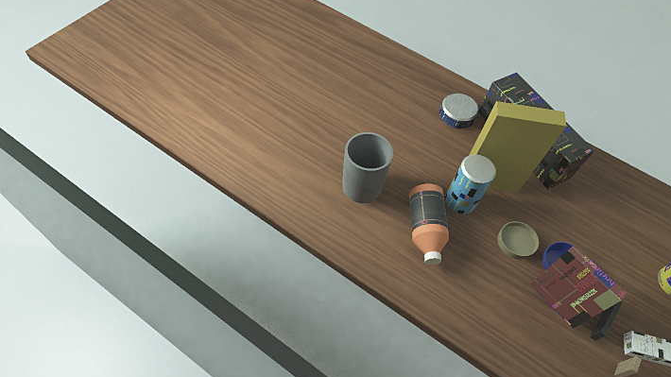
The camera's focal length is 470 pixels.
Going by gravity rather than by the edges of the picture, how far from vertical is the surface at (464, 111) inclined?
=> 90 degrees
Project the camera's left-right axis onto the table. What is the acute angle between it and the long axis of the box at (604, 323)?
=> 51 degrees
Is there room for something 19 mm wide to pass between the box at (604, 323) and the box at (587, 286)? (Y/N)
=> Y
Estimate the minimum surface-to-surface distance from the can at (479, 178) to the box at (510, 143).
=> 13 mm
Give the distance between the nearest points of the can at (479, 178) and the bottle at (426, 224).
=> 15 mm
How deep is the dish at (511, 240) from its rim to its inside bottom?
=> 13 mm
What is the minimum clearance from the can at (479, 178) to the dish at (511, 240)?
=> 66 mm
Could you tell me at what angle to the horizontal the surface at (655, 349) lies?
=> 0 degrees
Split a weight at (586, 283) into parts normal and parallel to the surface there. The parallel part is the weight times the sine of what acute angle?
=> 90 degrees
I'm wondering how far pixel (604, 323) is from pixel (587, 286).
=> 113 mm
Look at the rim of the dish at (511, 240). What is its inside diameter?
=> 73 mm
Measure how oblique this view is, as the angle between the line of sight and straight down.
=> 34 degrees
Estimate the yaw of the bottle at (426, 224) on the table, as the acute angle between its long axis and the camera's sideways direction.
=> 90 degrees
